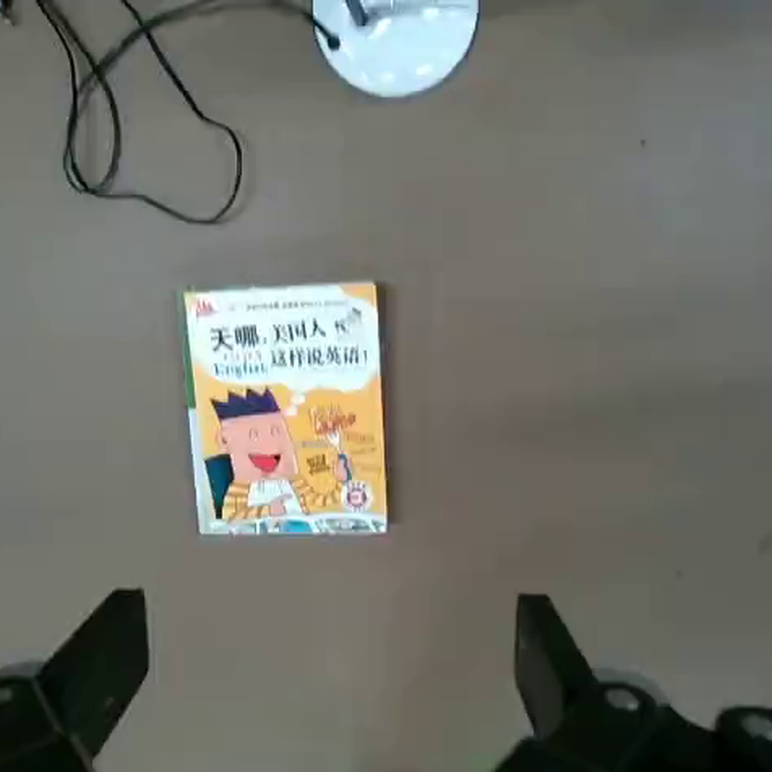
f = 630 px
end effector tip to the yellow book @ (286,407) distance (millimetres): 428
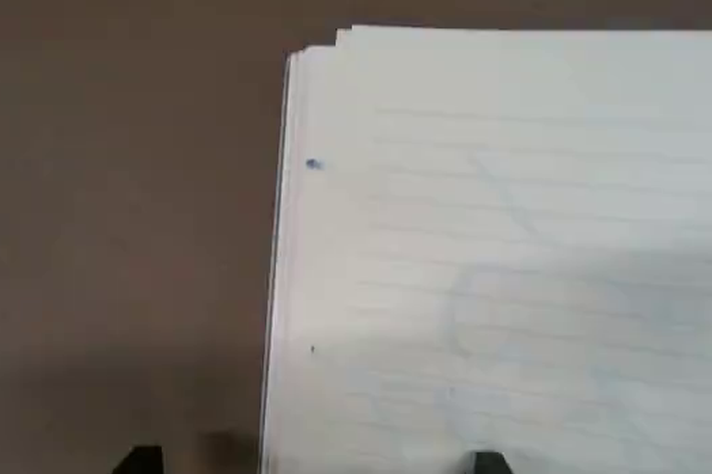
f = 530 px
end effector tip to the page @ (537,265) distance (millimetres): 83
